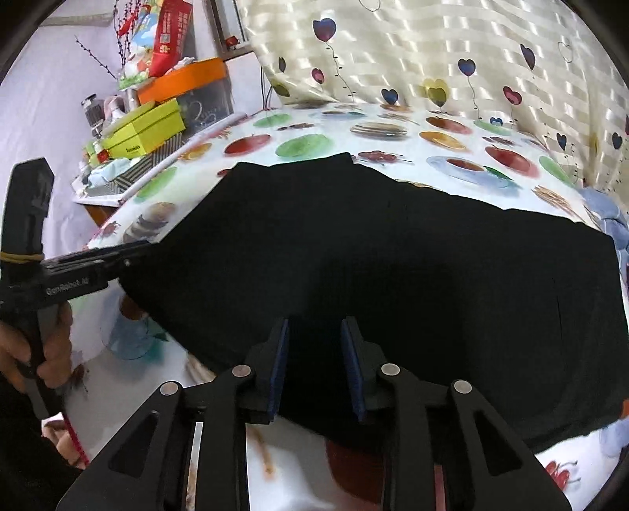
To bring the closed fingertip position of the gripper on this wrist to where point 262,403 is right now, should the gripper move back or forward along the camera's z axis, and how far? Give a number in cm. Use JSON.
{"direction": "back", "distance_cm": 6.4}

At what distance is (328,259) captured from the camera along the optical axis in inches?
6.43

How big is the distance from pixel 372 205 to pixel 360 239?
42mm

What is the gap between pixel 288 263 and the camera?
6.59 inches

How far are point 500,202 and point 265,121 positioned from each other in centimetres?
47.9

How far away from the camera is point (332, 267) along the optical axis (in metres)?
0.158

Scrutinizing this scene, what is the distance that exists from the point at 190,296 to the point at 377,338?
0.132m

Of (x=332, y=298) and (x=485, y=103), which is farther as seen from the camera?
(x=485, y=103)

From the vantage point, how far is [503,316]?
0.366 ft

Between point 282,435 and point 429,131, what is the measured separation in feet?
1.438

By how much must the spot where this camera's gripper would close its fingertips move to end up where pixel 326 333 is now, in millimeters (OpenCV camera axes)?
(6, 2, 1)

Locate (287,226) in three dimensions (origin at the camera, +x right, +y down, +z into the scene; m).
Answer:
(-0.021, -0.031, 0.194)

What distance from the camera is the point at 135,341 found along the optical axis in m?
0.149

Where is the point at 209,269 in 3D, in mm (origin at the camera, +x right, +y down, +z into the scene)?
(-80, 4, 176)

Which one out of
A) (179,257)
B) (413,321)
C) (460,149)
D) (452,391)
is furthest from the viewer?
(460,149)

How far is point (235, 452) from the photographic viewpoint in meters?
0.043

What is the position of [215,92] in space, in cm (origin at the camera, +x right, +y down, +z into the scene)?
(-30.0, -52.6, 56.2)

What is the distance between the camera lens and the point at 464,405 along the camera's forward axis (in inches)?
2.13

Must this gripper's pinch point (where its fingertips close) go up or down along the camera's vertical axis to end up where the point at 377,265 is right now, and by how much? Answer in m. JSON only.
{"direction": "up", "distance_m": 0.035}

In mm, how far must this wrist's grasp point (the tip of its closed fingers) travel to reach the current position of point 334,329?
11

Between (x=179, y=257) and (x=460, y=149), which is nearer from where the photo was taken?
(x=179, y=257)

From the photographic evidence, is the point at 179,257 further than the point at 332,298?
Yes

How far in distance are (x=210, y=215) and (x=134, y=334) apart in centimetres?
13.5

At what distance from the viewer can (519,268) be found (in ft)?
0.419

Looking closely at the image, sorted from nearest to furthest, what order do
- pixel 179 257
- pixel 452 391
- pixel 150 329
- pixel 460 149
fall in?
pixel 452 391
pixel 150 329
pixel 179 257
pixel 460 149

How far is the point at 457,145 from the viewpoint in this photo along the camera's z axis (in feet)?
0.935

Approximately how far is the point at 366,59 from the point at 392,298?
21.67 inches
